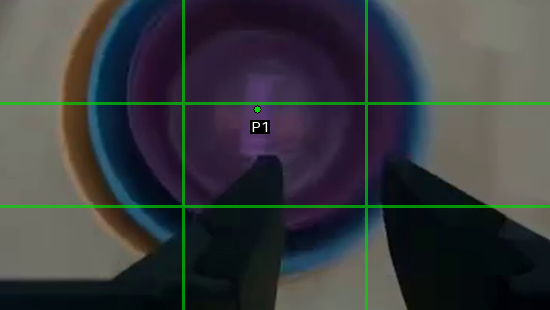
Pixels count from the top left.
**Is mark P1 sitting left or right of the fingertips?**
Left.

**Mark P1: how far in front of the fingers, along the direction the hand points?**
5.4 in.

